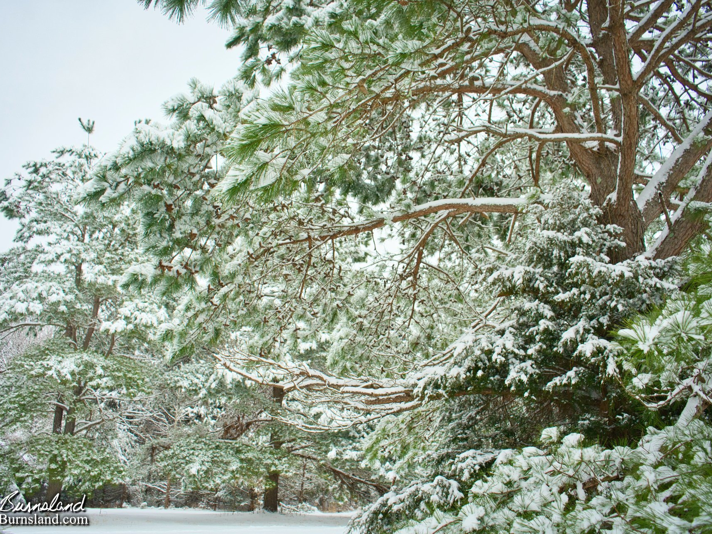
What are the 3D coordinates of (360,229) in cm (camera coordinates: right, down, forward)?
(4, -31, 345)

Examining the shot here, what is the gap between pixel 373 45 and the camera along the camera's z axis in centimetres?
228

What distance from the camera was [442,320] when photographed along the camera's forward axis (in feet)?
14.9

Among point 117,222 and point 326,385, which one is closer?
point 326,385

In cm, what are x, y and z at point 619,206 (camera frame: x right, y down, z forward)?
(189, -43, 300)

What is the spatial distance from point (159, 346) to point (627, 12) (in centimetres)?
913

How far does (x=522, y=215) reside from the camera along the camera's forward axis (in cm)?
372

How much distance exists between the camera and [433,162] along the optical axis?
4769 mm

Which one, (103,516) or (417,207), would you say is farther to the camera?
(103,516)

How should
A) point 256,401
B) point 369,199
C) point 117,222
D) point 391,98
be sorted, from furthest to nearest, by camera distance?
1. point 256,401
2. point 117,222
3. point 369,199
4. point 391,98

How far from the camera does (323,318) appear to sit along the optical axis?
13.8ft

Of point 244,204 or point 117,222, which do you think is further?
point 117,222

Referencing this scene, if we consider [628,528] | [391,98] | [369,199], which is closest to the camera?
[628,528]

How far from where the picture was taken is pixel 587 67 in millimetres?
2934

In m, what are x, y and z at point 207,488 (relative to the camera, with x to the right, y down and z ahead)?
(-3.71, 5.54, 10.51)

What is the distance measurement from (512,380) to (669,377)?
98cm

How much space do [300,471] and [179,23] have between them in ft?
42.0

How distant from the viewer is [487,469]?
2525mm

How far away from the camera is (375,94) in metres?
2.41

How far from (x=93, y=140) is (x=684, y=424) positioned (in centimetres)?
1153

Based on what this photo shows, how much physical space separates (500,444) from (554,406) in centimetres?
50

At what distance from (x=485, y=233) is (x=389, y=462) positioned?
5174 mm

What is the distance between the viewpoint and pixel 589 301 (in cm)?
245
